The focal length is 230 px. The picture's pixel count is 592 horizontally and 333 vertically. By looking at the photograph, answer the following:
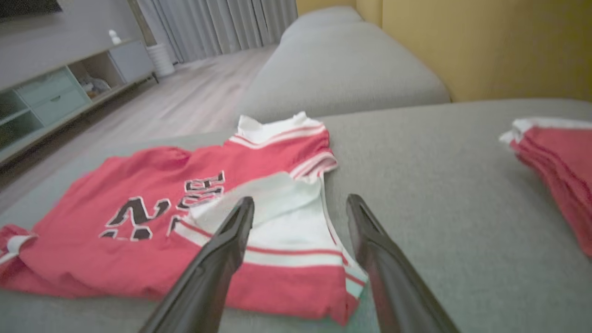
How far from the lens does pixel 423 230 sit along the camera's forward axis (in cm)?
19.3

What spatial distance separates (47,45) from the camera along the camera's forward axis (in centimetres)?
183.8

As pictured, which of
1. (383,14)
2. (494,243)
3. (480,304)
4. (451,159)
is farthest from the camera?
(383,14)

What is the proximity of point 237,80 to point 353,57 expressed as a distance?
67.50 inches

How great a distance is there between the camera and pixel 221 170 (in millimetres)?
296

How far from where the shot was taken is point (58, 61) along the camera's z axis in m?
1.93

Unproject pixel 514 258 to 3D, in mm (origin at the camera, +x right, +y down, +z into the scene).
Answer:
(163, 55, 164)

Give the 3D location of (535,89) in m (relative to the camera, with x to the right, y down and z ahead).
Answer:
(0.462, -0.185, 0.417)

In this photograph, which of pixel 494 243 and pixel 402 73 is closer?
pixel 494 243

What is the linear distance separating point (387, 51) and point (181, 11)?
366.7 centimetres

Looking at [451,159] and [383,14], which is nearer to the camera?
[451,159]

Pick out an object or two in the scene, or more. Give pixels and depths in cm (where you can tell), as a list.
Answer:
- yellow backrest (485, 46): 43.4 cm
- jersey (185, 213)

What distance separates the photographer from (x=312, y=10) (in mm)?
2451

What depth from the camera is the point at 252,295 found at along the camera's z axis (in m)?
0.17

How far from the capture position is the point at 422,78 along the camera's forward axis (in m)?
0.55

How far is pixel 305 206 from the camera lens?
0.703 feet

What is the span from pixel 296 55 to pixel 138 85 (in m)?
2.92

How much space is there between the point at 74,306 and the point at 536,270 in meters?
0.39
